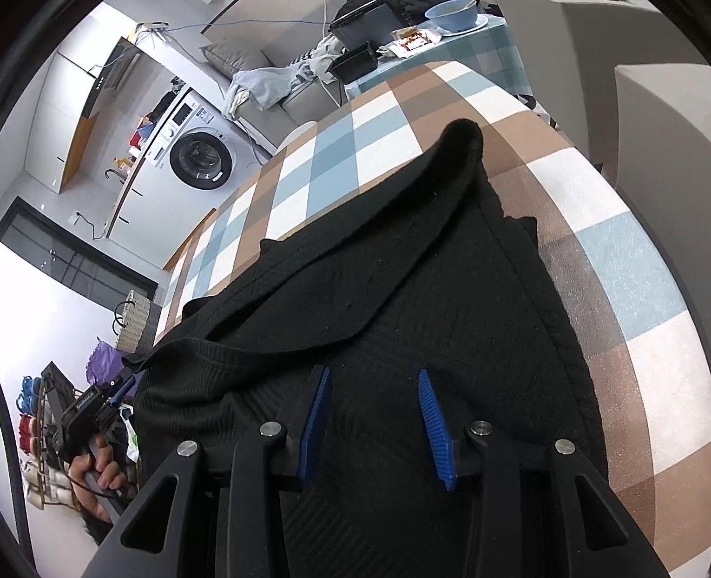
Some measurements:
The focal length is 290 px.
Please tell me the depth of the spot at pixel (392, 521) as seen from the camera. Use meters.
approximately 0.094 m
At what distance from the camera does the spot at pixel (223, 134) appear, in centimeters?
approximately 153.2 cm
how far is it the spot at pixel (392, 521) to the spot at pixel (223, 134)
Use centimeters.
approximately 204.1 cm
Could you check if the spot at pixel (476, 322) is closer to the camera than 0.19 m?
yes
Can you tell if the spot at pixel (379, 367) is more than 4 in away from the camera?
yes
